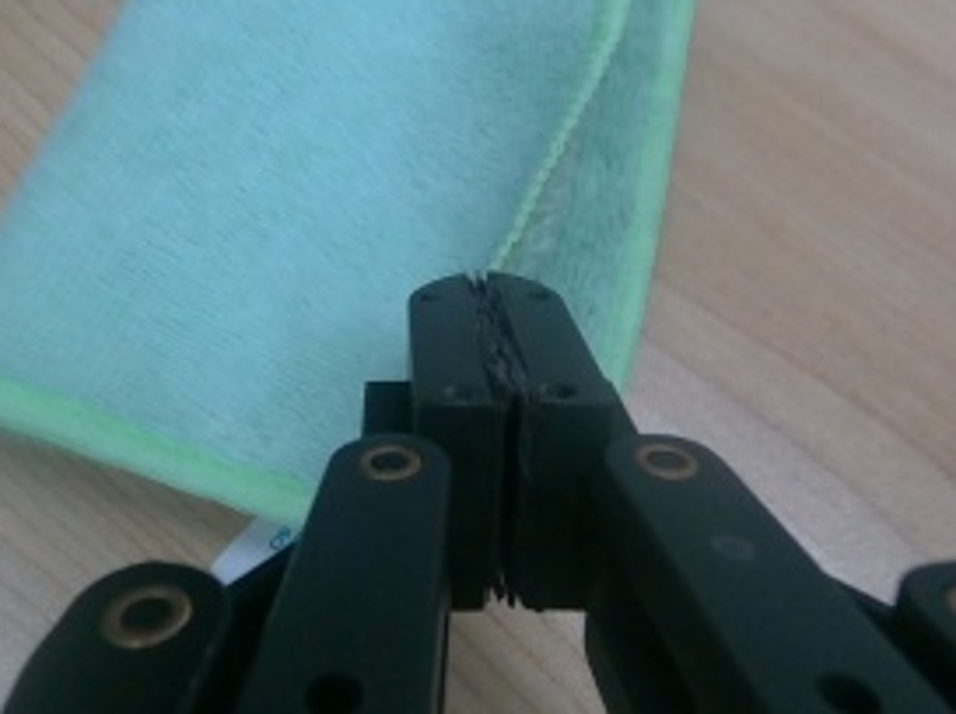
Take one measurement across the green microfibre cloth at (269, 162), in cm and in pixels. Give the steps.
Real size ≈ 13.3 cm
Opposite edges: (54, 129), (656, 223)
Apparent size = sqrt((656 - 54)^2 + (223 - 129)^2) = 609 px
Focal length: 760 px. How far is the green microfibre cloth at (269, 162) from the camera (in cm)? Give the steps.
Depth = focal length * real size / apparent size = 760 * 13.3 / 609 = 16.6 cm
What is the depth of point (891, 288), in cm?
14.3
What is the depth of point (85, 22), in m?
0.188
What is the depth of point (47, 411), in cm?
14.0
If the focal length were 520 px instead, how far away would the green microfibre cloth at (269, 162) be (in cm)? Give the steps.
Depth = focal length * real size / apparent size = 520 * 13.3 / 609 = 11.4 cm
